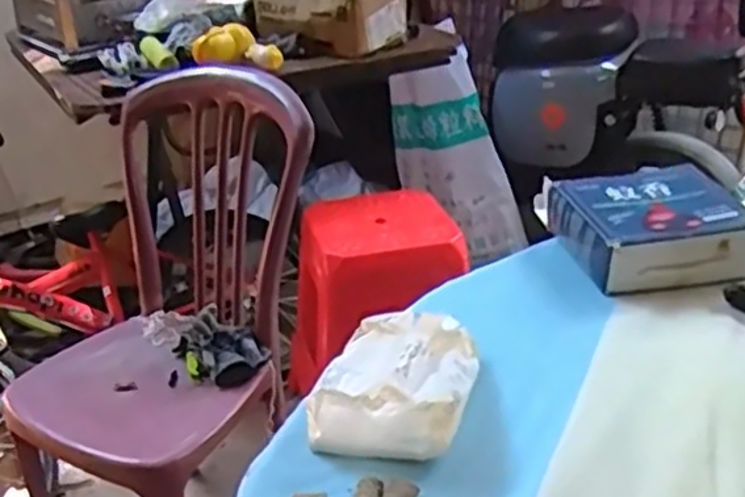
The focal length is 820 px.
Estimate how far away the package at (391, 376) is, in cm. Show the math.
Edges: (304, 399), (468, 398)
True size ~ 11.8 cm
Size in the image = sqrt((468 - 304)**2 + (399 - 398)**2) = 164 px
Distance = focal length * true size / size in the image = 820 * 11.8 / 164 = 59.0 cm
